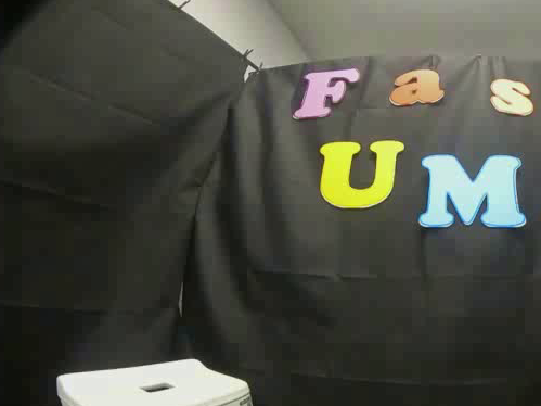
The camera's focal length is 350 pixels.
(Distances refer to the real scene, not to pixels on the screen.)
- Let me check the distance from point column 252, row 134 to point column 416, row 296.
- Going straight from point column 252, row 134 to point column 416, row 296 covers 41.3 in.
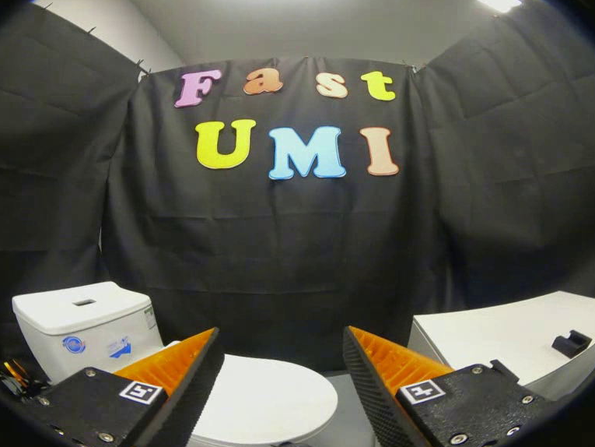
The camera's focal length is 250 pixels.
- Let me check the distance from point column 431, row 188 to point column 439, row 276.
- Going straight from point column 431, row 188 to point column 439, row 276 covers 19.9 in.
